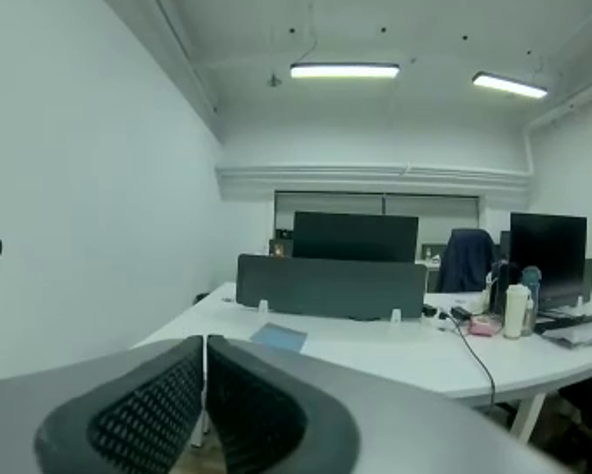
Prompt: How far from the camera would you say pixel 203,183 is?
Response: 3.068 meters

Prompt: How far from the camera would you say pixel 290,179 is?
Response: 3.919 meters

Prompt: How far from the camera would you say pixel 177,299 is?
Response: 2.359 meters

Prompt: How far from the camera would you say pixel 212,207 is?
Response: 3.507 meters

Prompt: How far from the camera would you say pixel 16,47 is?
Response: 0.467 meters

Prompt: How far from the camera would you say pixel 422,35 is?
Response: 2.634 meters

